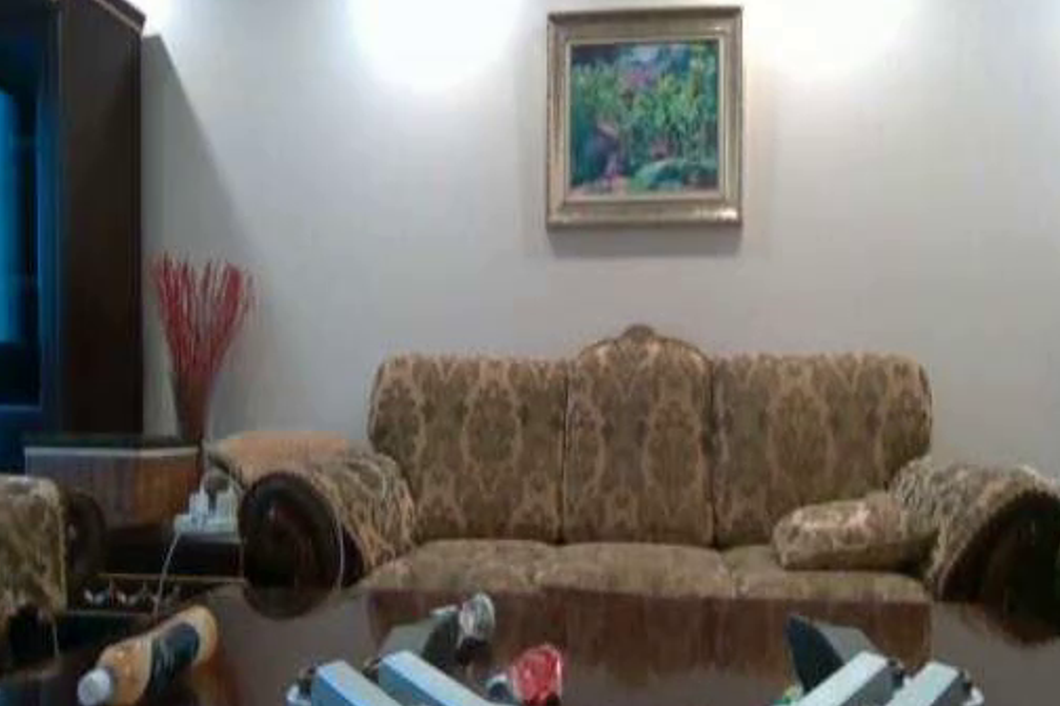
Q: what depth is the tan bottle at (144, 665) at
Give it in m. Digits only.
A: 0.90
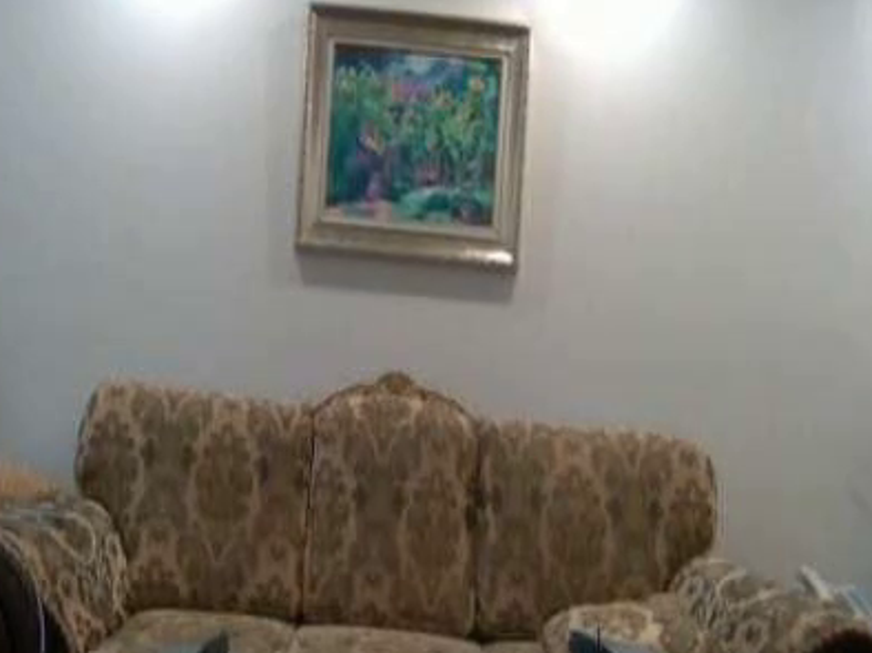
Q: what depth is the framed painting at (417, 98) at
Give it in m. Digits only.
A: 2.57
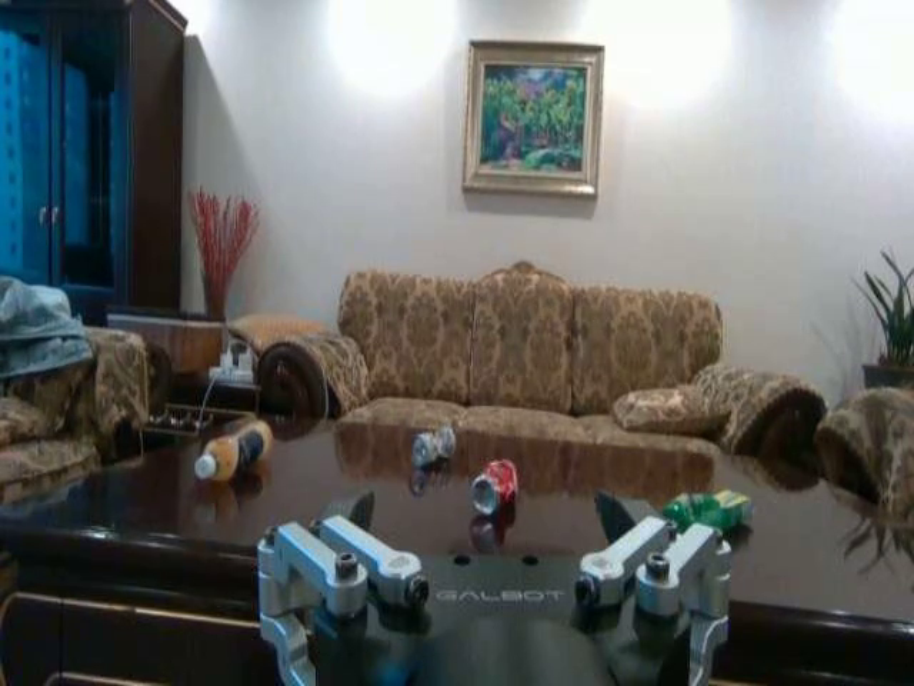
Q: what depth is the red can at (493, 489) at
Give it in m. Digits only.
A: 0.83
